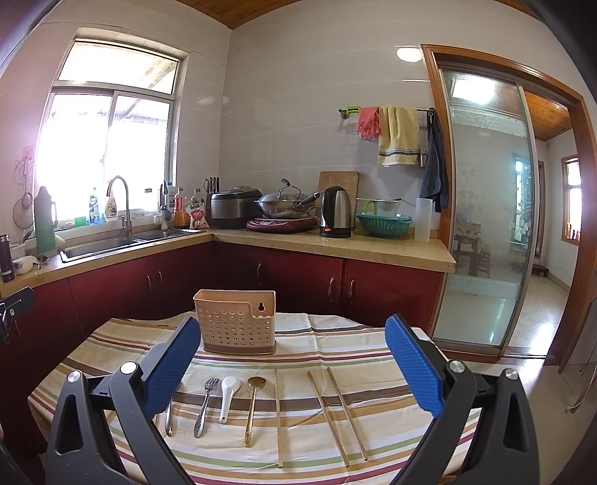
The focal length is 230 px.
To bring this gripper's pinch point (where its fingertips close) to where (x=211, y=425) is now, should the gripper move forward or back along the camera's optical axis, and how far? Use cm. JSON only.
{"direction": "forward", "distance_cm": 16.5}

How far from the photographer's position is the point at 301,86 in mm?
1295

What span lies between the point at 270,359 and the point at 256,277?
60.1 centimetres

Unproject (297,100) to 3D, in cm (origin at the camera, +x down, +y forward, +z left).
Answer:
(-109.3, 133.7, -4.4)

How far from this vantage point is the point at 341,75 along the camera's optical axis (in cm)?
113.4

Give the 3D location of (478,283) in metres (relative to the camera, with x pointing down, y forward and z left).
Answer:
(0.180, 1.099, -1.203)

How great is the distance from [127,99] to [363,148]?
1.69m

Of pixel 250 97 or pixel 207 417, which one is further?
pixel 250 97

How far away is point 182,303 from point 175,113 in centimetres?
144.8

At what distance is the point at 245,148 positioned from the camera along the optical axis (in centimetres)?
164.9

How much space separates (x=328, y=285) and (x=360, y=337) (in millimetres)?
323

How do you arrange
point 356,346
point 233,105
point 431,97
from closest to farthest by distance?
1. point 356,346
2. point 431,97
3. point 233,105

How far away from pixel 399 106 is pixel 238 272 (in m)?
1.32

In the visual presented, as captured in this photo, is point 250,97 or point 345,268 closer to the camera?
point 345,268

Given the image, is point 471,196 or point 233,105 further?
point 233,105

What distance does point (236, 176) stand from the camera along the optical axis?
1746 mm

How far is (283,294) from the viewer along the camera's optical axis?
3.280 ft

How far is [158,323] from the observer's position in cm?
64.3

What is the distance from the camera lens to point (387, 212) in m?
1.05

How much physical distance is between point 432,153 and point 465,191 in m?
0.37

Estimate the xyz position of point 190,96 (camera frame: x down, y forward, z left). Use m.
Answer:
(-1.290, 1.388, 0.819)

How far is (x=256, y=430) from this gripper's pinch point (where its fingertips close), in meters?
0.31

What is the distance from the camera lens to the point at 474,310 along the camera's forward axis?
1129mm

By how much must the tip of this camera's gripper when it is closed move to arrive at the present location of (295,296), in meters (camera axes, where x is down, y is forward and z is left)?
(0.136, 0.840, -0.016)

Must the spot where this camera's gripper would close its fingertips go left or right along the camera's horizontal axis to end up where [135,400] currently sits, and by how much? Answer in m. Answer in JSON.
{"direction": "left", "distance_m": 0.051}

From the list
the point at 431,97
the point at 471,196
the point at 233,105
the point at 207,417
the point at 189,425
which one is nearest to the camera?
the point at 189,425

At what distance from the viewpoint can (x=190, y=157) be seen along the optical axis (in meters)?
1.55
